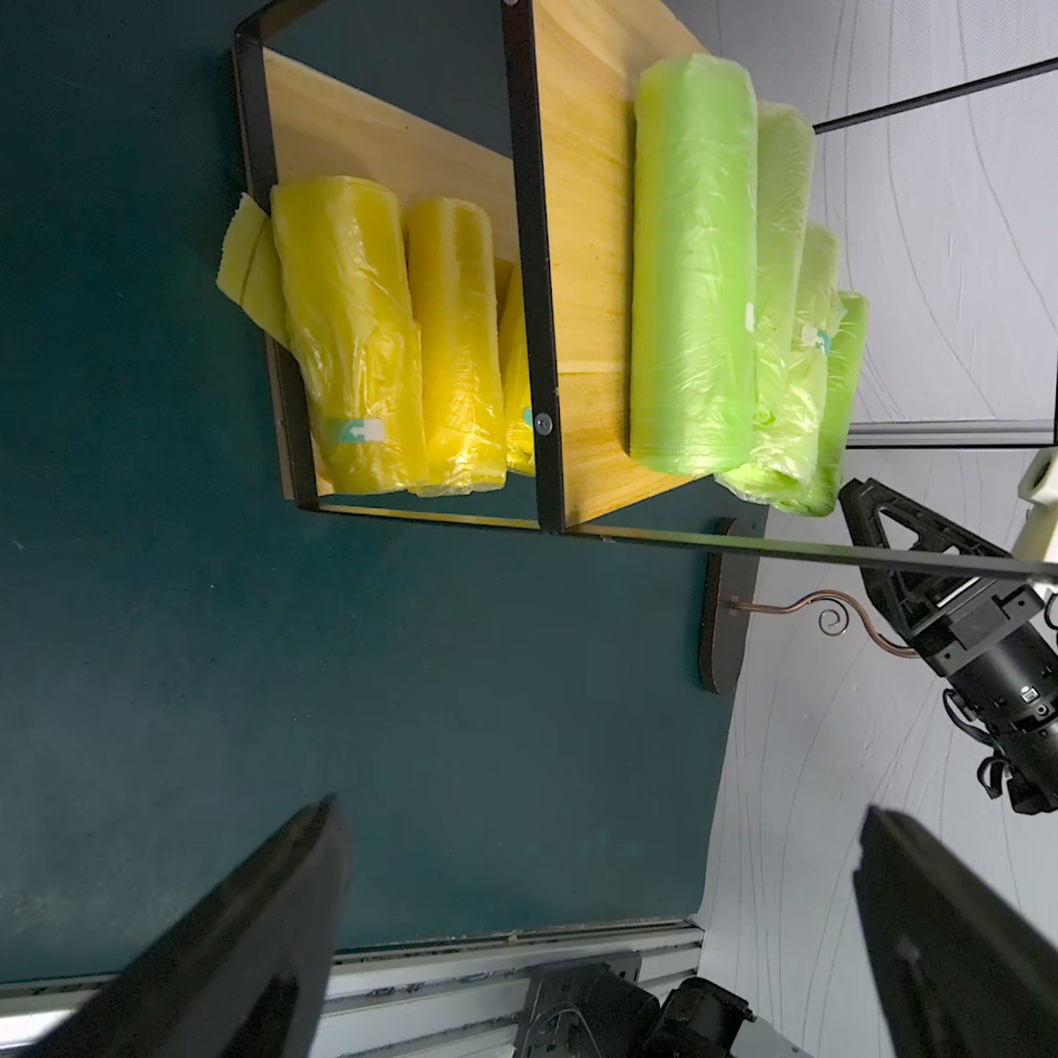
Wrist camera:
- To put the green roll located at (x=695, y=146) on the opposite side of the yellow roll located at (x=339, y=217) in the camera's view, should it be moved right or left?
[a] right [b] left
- b
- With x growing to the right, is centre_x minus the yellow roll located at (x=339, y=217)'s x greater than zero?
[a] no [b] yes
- b
